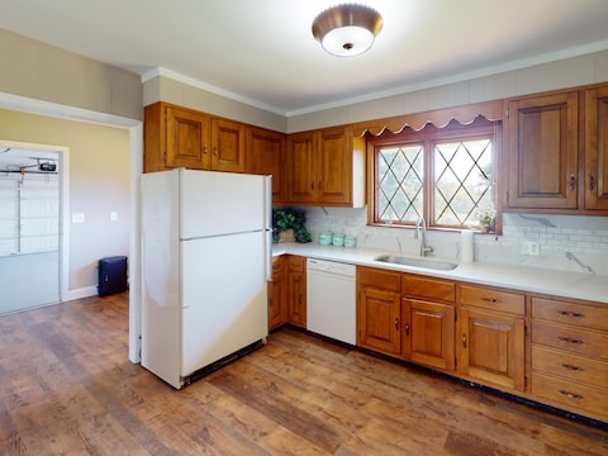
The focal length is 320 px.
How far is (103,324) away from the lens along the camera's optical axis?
3843 mm

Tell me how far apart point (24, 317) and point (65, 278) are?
71cm

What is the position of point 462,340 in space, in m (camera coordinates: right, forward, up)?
(1.16, 2.21, -0.81)

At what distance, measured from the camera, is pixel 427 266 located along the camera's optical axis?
281 cm

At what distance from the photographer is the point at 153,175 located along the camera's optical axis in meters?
2.64

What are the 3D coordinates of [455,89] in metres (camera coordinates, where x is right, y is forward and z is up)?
(1.26, 2.53, 1.15)

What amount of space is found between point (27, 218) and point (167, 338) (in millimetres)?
3496

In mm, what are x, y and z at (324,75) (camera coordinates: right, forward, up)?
(192, 2686, 1268)

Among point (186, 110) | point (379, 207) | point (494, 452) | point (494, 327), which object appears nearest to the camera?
point (494, 452)

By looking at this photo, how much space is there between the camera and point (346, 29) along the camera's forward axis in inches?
64.0

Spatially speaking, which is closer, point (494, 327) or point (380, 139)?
point (494, 327)

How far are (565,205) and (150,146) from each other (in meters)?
3.16

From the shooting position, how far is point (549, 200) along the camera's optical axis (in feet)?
6.71

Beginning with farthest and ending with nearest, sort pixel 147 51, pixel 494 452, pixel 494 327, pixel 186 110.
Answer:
1. pixel 186 110
2. pixel 147 51
3. pixel 494 327
4. pixel 494 452

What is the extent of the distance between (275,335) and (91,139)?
3.87 m

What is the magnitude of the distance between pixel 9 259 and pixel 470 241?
5.51 meters

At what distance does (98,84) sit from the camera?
2.64m

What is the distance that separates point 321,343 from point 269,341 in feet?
1.66

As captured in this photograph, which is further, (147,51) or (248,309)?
(248,309)

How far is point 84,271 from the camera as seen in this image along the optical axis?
16.3 ft

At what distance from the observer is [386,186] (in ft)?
11.1

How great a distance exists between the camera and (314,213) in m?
4.00

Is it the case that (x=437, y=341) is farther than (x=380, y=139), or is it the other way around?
(x=380, y=139)
